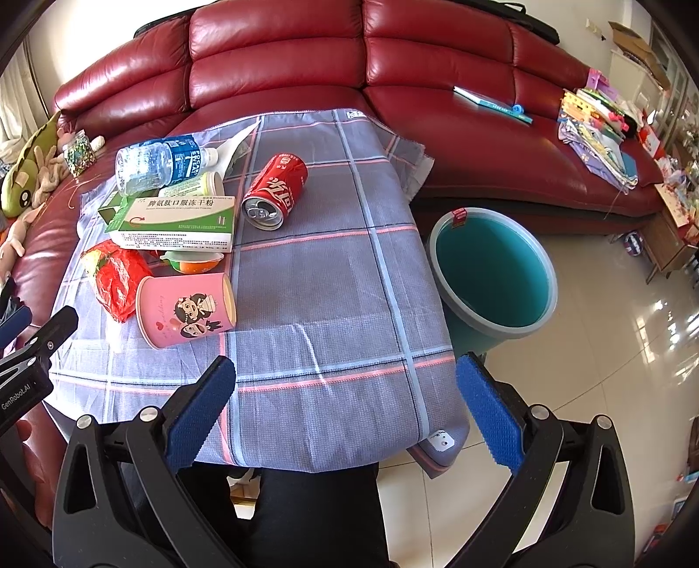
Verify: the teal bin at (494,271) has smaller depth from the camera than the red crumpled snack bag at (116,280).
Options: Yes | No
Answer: No
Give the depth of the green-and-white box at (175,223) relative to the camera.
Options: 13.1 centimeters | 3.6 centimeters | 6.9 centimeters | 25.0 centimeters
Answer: 25.0 centimeters
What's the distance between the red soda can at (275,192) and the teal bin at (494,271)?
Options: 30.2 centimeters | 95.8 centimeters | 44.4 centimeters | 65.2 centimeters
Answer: 44.4 centimeters
